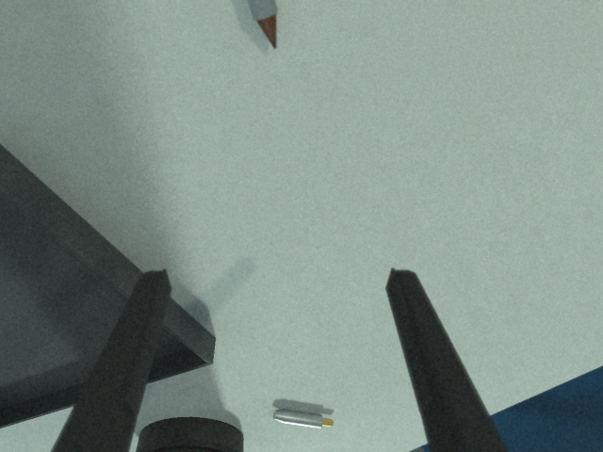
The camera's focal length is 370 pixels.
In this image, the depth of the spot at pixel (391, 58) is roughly 12.6 cm.
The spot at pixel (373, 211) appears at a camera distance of 16.9 cm.
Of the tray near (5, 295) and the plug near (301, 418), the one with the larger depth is the plug.
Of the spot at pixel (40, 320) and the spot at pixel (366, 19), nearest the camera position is the spot at pixel (366, 19).
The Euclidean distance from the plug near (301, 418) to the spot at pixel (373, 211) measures 20.1 cm.
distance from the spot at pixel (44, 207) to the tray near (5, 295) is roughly 7.8 cm
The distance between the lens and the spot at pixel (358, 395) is 28.6 cm.
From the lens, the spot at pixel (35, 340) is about 20.8 cm away.
